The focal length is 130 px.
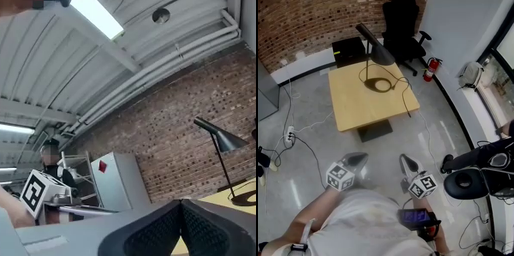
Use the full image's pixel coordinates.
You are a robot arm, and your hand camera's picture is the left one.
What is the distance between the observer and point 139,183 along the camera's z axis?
2092mm

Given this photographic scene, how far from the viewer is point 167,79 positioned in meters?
2.222

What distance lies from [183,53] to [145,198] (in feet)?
8.145

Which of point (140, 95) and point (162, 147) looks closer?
point (162, 147)

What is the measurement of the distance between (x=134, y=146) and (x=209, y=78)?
5.933ft

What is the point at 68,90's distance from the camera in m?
2.607

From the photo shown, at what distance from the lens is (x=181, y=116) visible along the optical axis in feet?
6.411

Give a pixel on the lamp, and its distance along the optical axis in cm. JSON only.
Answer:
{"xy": [223, 145], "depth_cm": 48.1}

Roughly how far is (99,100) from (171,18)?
213.7cm

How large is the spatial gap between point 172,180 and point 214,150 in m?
0.832

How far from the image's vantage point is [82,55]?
1973 millimetres

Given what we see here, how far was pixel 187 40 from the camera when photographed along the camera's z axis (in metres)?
1.884

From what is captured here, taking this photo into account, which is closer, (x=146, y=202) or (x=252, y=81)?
(x=252, y=81)

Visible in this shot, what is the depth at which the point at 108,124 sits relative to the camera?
9.780 ft

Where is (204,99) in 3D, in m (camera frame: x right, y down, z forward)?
(1.145, -0.471, 1.741)

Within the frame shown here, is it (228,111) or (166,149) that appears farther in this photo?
(166,149)

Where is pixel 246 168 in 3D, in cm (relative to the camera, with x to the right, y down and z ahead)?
(157.7, 56.3, 119.2)

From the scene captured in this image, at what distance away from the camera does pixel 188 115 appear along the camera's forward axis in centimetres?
187.9
